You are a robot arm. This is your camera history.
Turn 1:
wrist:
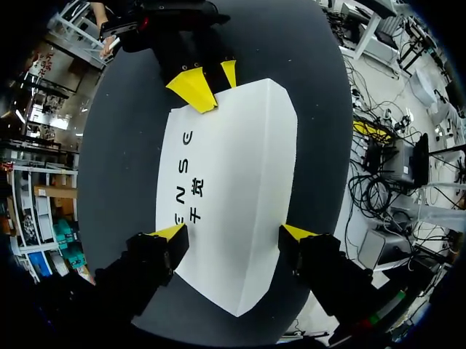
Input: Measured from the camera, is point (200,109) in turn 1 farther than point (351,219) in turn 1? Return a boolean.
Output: False
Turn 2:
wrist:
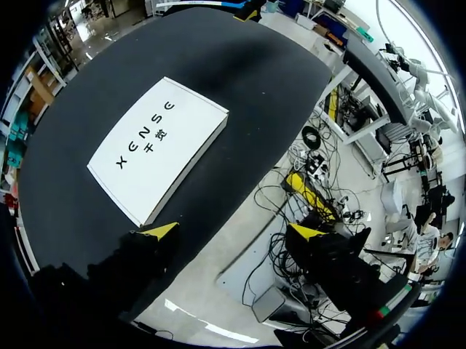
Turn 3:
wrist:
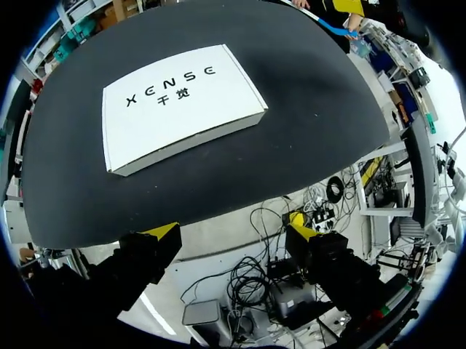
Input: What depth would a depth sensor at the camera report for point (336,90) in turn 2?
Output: Estimated at 140.3 centimeters.
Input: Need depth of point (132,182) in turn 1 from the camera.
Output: It's roughly 23.0 centimeters from the lens.
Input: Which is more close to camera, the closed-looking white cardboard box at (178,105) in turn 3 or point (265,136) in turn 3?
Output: Pretty sure it's the closed-looking white cardboard box at (178,105) in turn 3.
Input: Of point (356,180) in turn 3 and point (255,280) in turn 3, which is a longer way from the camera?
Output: Point (356,180) in turn 3.
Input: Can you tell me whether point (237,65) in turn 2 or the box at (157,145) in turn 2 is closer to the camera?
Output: The nearer one is the box at (157,145) in turn 2.
